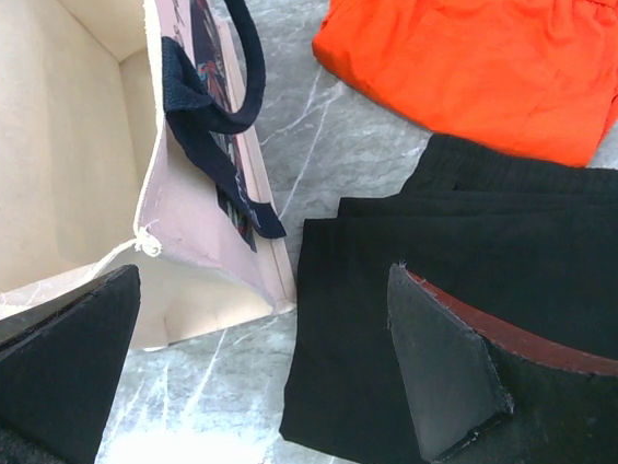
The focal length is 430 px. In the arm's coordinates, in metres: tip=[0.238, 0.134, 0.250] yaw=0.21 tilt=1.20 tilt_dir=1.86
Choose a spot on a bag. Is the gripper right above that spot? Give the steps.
Bag: pixel (65, 182)
Going straight down, the gripper lands at: (325, 328)
Offset right in the picture ~ -0.171 m
Offset up in the picture ~ 0.095 m
Picture right, in the arm's axes = (cos(yaw), sin(yaw)) = (cos(0.21), sin(0.21)) = (0.978, 0.208)
Picture up, in the arm's axes = (-sin(yaw), cos(yaw)) = (-0.208, 0.978)
Move = offset right * picture right + offset up * picture up = -0.171 * (0.978, 0.208) + 0.095 * (-0.208, 0.978) = (-0.187, 0.057) m
New position = tip + move = (0.238, 0.134) + (-0.187, 0.057) = (0.051, 0.191) m
Length of the move = sqrt((-0.187)**2 + 0.057**2) = 0.195 m
Lined up (within 0.02 m)? 0.195 >= 0.02, so no
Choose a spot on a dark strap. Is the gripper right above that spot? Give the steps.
Dark strap: pixel (198, 122)
Going straight down, the gripper lands at: (325, 328)
Offset right in the picture ~ -0.037 m
Offset up in the picture ~ 0.077 m
Picture right, in the arm's axes = (cos(yaw), sin(yaw)) = (cos(0.21), sin(0.21)) = (0.978, 0.208)
Picture up, in the arm's axes = (-sin(yaw), cos(yaw)) = (-0.208, 0.978)
Move = offset right * picture right + offset up * picture up = -0.037 * (0.978, 0.208) + 0.077 * (-0.208, 0.978) = (-0.052, 0.068) m
New position = tip + move = (0.238, 0.134) + (-0.052, 0.068) = (0.186, 0.202) m
Length of the move = sqrt((-0.052)**2 + 0.068**2) = 0.086 m
Lined up (within 0.02 m)? 0.086 >= 0.02, so no
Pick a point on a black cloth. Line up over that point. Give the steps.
Black cloth: pixel (506, 232)
Going straight down, the gripper lands at: (325, 328)
Offset right in the picture ~ 0.148 m
Offset up in the picture ~ 0.070 m
Picture right, in the arm's axes = (cos(yaw), sin(yaw)) = (cos(0.21), sin(0.21)) = (0.978, 0.208)
Picture up, in the arm's axes = (-sin(yaw), cos(yaw)) = (-0.208, 0.978)
Move = offset right * picture right + offset up * picture up = 0.148 * (0.978, 0.208) + 0.070 * (-0.208, 0.978) = (0.130, 0.099) m
New position = tip + move = (0.238, 0.134) + (0.130, 0.099) = (0.368, 0.233) m
Length of the move = sqrt(0.130**2 + 0.099**2) = 0.163 m
Lined up before moving (within 0.02 m)? 0.163 >= 0.02, so no
